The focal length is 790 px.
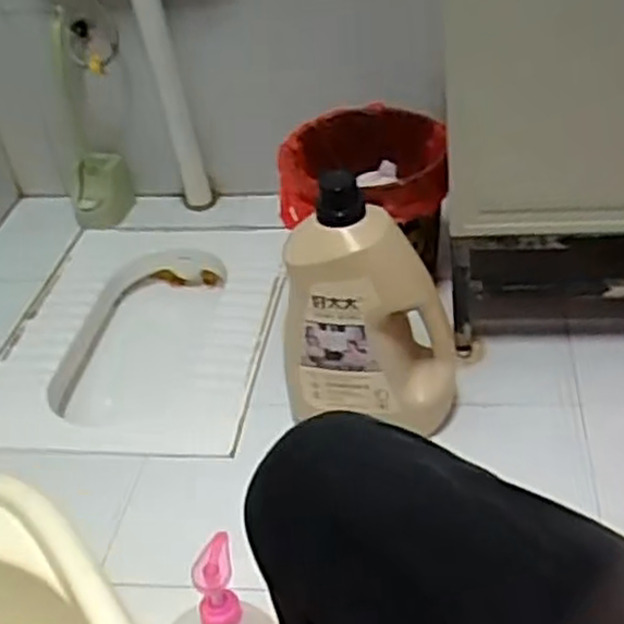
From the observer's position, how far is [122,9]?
4.320 ft

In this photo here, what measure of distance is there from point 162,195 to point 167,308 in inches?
9.09

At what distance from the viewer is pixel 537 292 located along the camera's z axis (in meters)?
1.10

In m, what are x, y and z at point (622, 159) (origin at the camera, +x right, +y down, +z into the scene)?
(0.370, -0.182, 0.924)

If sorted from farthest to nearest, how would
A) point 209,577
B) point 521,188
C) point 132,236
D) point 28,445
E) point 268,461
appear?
point 132,236 > point 28,445 > point 521,188 > point 209,577 > point 268,461

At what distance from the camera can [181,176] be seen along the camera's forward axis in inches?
62.27

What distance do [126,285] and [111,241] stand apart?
0.09 metres

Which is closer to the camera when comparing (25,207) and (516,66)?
(516,66)

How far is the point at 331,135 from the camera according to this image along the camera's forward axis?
4.043ft

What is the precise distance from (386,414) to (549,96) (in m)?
0.45

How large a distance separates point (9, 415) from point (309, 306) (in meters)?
0.51

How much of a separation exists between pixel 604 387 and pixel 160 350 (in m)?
0.84

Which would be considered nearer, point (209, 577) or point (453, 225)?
point (209, 577)

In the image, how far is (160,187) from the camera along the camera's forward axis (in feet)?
5.25

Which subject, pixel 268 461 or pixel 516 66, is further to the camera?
pixel 516 66

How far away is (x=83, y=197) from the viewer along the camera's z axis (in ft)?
5.00

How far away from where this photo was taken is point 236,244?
155.7 cm

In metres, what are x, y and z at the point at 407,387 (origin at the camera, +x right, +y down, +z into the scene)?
(0.127, 0.099, 1.039)

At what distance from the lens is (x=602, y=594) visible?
18.07 inches

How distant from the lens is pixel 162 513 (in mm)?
1058

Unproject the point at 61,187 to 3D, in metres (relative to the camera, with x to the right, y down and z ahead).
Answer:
(-0.501, -0.250, 1.632)

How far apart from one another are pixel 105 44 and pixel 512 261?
29.44 inches

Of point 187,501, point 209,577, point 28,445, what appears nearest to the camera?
point 209,577
